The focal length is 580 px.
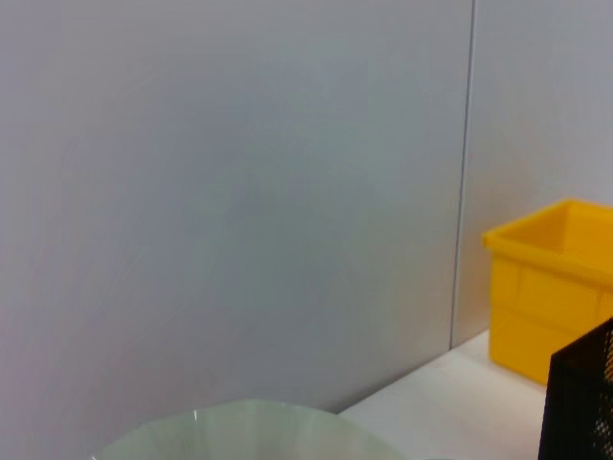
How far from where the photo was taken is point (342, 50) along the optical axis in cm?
37.0

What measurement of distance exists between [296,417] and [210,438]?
55mm

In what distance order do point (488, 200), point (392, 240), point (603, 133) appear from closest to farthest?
1. point (392, 240)
2. point (488, 200)
3. point (603, 133)

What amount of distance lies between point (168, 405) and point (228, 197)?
0.433 ft

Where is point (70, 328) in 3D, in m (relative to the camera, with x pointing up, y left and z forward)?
(-0.050, 0.120, 0.308)

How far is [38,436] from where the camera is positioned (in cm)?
31.2

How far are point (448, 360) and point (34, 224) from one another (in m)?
0.368

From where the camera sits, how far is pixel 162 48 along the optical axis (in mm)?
302

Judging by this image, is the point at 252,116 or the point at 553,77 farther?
the point at 553,77

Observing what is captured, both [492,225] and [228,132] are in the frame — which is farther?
[492,225]

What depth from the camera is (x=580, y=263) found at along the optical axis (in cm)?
42.1

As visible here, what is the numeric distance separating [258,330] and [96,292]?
4.47 inches

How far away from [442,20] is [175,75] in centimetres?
21.1

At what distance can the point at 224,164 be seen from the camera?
0.339m

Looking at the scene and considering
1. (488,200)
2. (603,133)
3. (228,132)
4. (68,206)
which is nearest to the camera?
(68,206)

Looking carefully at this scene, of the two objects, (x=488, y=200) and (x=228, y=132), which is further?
(x=488, y=200)

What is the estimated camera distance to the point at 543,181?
569 millimetres

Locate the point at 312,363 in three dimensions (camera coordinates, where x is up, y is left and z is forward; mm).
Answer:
(-95, -9, 426)

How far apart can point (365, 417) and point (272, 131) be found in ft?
0.765

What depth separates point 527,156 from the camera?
53.9cm

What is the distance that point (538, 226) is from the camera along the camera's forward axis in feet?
1.695

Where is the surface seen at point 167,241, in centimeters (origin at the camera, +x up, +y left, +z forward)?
(-0.5, 7.5, 32.9)

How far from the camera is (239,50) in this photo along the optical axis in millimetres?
327
